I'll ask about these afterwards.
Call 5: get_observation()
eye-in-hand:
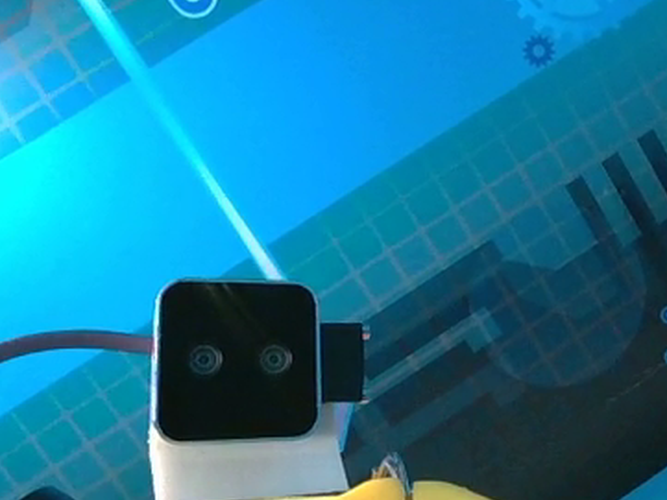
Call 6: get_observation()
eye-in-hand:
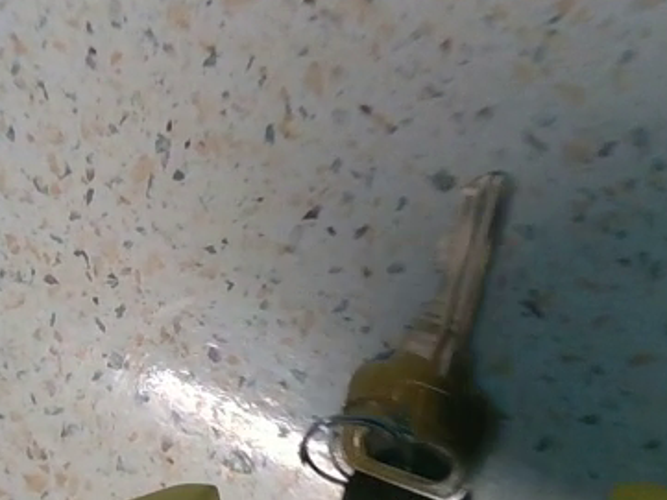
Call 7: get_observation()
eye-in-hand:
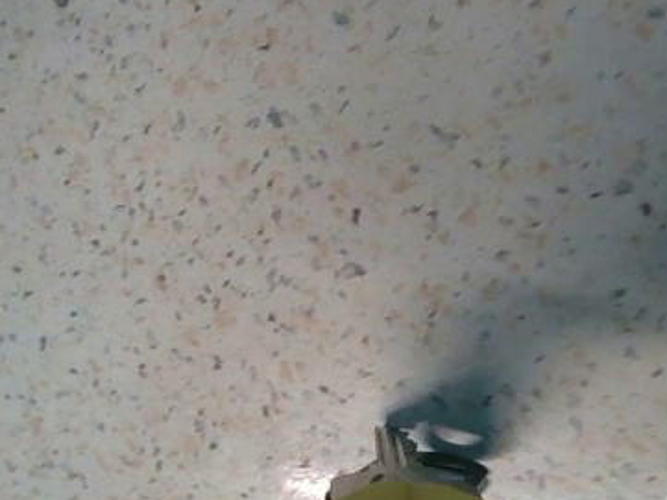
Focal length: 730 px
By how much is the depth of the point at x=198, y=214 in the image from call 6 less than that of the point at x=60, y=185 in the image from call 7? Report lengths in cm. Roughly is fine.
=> 7 centimetres
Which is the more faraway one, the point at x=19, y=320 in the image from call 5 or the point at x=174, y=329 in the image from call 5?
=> the point at x=19, y=320 in the image from call 5
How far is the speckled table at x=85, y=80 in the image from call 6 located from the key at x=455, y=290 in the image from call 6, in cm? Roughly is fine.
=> around 8 centimetres
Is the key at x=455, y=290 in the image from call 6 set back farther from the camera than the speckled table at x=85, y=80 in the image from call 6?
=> no
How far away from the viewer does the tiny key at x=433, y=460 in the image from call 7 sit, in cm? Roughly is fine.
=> around 15 centimetres
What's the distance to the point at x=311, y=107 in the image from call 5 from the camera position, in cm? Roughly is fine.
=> around 67 centimetres
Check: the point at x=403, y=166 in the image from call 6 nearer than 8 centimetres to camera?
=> no
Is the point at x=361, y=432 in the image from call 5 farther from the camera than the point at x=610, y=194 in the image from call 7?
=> yes
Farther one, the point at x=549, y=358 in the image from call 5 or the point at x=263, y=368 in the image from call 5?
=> the point at x=549, y=358 in the image from call 5
